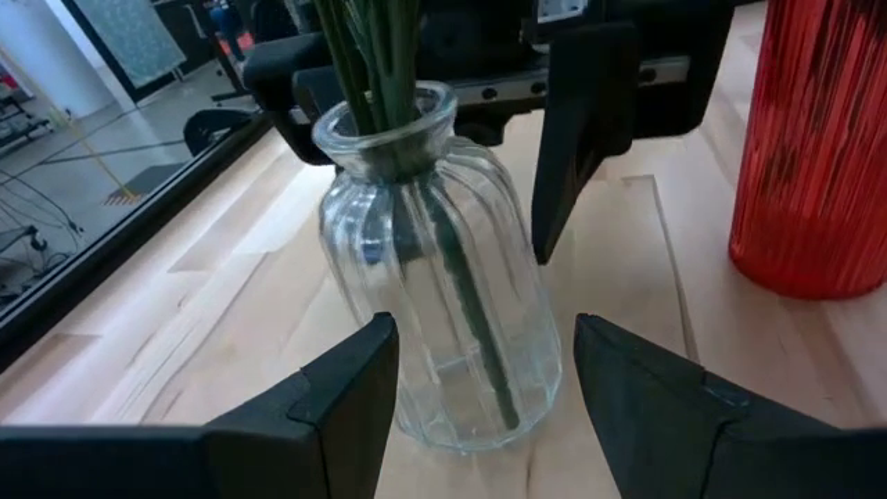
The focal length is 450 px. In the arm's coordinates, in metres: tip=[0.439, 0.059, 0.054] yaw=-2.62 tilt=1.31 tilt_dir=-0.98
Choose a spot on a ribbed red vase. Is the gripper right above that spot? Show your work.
Ribbed red vase: at (808, 236)
Where the gripper would land: (524, 464)
Offset right in the image: about 0.111 m
Offset up in the image: about 0.052 m
Image right, in the arm's axes = (cos(yaw), sin(yaw)) = (cos(-2.62), sin(-2.62)) = (-0.867, -0.498)
Image up, in the arm's axes = (-sin(yaw), cos(yaw)) = (0.498, -0.867)
Move = offset right * image right + offset up * image up = 0.111 * (-0.867, -0.498) + 0.052 * (0.498, -0.867) = (-0.070, -0.100) m
Target = tip + move = (0.439, 0.059) + (-0.070, -0.100) = (0.369, -0.041) m
Length of the move = sqrt((-0.070)^2 + (-0.100)^2) = 0.122 m
Lined up (within 0.02 m)? 0.122 >= 0.02, so no
